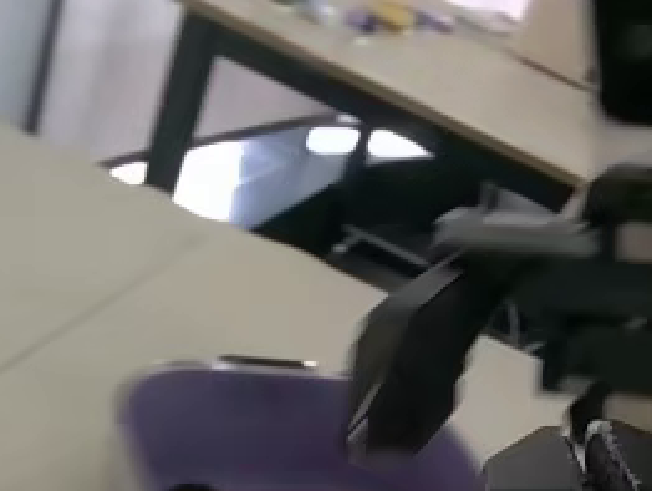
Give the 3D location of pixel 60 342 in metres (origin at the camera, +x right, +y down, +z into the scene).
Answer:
(-0.132, 0.050, 0.520)

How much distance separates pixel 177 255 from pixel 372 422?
51.8 centimetres

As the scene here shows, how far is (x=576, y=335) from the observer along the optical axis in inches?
7.90

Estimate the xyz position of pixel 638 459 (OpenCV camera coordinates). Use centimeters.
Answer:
(2.5, 1.7, 7.4)

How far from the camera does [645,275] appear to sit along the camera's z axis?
0.192 meters

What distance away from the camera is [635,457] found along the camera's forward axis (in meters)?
0.075

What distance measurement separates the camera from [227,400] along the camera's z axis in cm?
42.2

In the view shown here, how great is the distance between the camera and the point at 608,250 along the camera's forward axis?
0.195 m

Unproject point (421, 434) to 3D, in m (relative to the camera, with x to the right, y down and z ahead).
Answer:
(0.018, 0.035, 0.181)

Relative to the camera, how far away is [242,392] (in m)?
0.425

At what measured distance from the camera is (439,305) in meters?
0.184

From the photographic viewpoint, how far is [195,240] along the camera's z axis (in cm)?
70.5

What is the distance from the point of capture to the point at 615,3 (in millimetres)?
187
